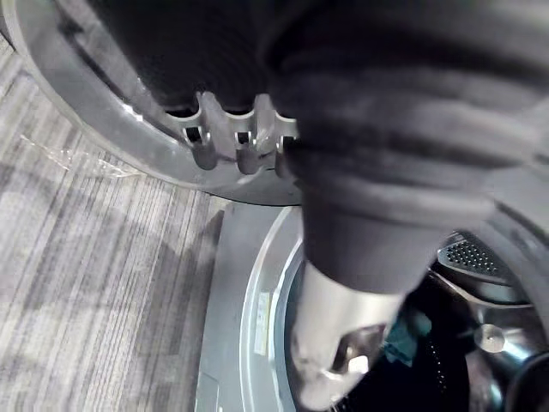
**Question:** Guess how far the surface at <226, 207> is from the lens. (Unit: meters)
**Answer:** 0.644 m, roughly.

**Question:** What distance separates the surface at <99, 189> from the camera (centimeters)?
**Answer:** 52.7 cm, roughly.

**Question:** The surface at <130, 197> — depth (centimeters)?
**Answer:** I'd estimate 55.7 cm.

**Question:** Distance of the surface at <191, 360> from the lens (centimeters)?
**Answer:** I'd say 55.4 cm.

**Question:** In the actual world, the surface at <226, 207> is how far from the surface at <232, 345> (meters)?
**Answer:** I'd say 0.318 m.

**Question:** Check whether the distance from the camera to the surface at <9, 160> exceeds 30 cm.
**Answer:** Yes.

